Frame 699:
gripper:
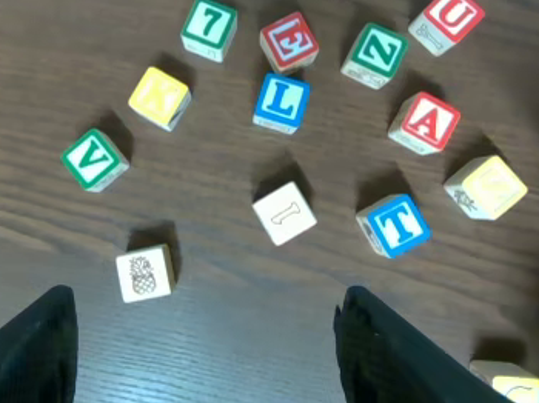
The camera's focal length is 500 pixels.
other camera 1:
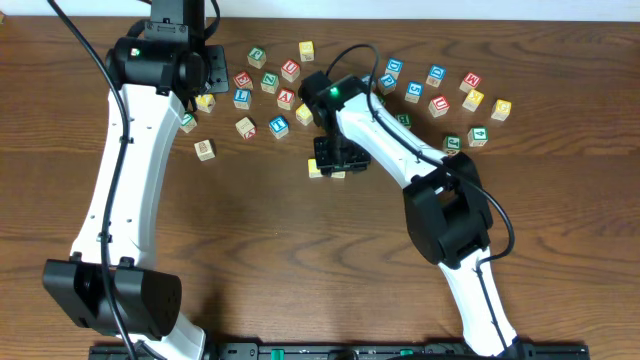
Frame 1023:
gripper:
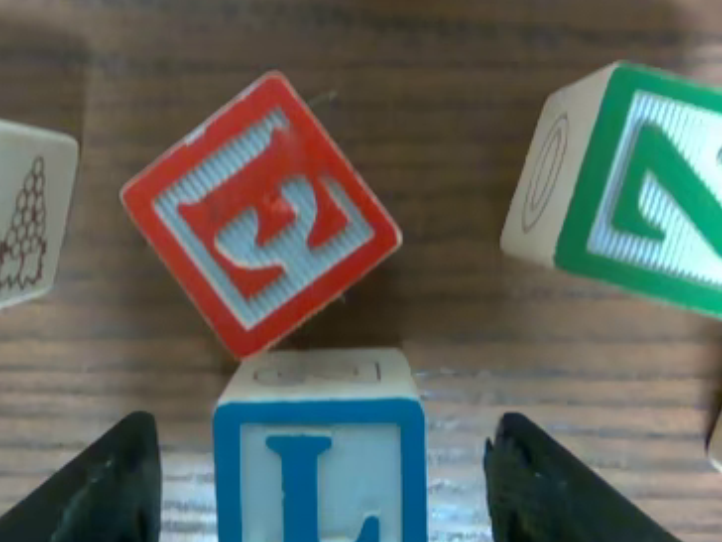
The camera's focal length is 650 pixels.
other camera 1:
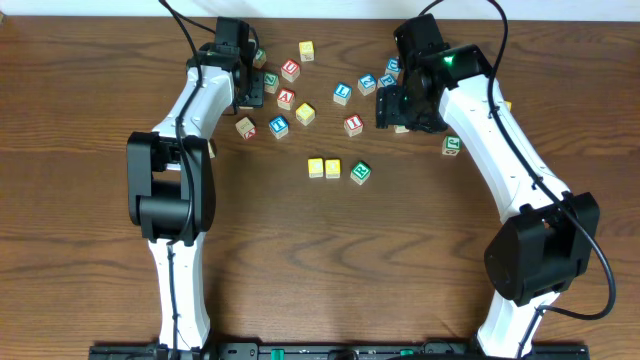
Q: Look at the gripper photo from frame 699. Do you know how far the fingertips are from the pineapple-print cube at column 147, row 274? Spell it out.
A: two hundred twenty-seven millimetres
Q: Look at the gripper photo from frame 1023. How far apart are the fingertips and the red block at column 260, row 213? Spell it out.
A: thirty-six millimetres
